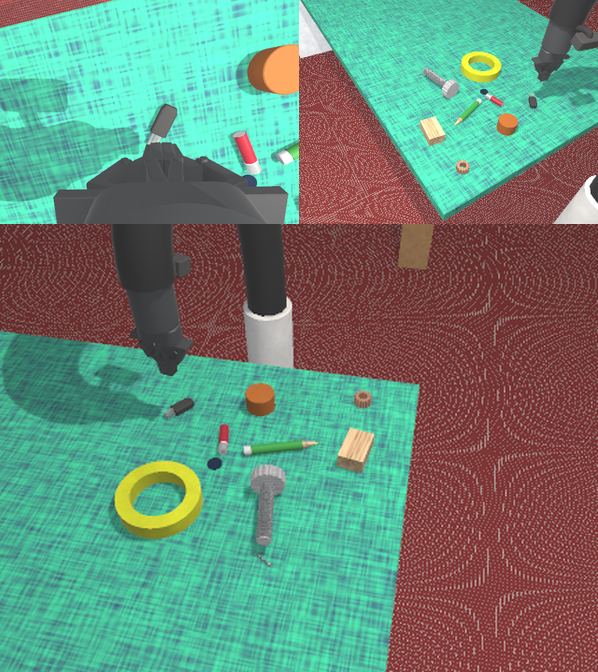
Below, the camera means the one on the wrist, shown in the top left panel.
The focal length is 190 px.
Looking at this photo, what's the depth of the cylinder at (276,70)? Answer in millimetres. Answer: 173
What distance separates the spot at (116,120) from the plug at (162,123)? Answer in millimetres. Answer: 54
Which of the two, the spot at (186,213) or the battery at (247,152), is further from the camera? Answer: battery at (247,152)
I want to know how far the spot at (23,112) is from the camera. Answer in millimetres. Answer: 214
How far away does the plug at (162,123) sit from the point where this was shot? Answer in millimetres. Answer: 204
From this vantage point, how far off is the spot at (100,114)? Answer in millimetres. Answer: 214
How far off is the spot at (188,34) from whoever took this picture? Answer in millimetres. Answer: 195
